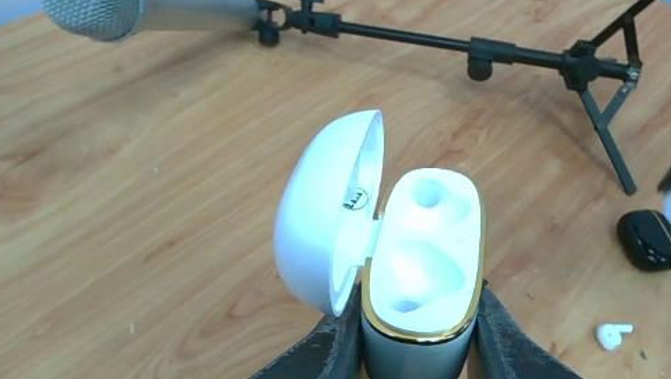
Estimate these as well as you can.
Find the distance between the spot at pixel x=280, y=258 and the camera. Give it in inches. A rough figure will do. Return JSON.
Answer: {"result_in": 4}
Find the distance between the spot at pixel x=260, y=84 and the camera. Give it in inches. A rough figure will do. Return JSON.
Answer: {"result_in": 21}
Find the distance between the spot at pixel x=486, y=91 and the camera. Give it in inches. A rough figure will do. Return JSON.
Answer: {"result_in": 21}
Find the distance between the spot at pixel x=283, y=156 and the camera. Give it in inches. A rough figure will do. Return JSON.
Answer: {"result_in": 19}
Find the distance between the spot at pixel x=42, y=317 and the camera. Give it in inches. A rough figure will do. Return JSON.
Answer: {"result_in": 15}
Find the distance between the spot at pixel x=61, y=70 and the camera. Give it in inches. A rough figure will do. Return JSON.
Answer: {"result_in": 20}
